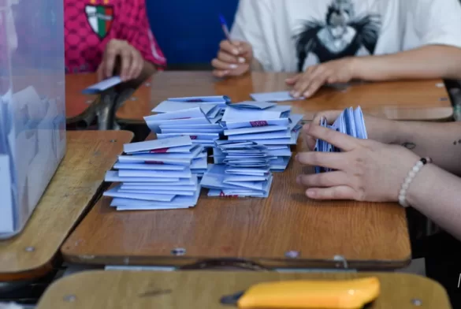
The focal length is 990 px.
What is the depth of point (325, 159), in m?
1.611
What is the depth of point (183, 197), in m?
1.591
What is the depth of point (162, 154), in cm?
160.1
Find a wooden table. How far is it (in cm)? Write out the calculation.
Location: (248, 231)
Edges: (66, 240), (407, 228)
Apparent size = √((407 − 66)² + (240 − 228)²) = 341 px
True size ≈ 50.9 cm
Distance = focal length × true size / apparent size = 990 × 50.9 / 341 = 147.8 cm
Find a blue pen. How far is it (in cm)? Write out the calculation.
Location: (224, 27)
Edges: (220, 14), (231, 42)
Apparent size = √((231 − 220)² + (42 − 14)²) = 30 px
True size ≈ 7.1 cm
Distance = focal length × true size / apparent size = 990 × 7.1 / 30 = 234.3 cm
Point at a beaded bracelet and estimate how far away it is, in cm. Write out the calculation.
Location: (410, 180)
Edges: (399, 202), (423, 158)
Apparent size = √((423 − 399)² + (202 − 158)²) = 50 px
True size ≈ 8.0 cm
Distance = focal length × true size / apparent size = 990 × 8.0 / 50 = 158.4 cm
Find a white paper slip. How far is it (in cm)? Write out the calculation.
Location: (160, 203)
Edges: (110, 203), (197, 200)
Apparent size = √((197 − 110)² + (203 − 200)²) = 87 px
True size ≈ 13.7 cm
Distance = focal length × true size / apparent size = 990 × 13.7 / 87 = 155.9 cm
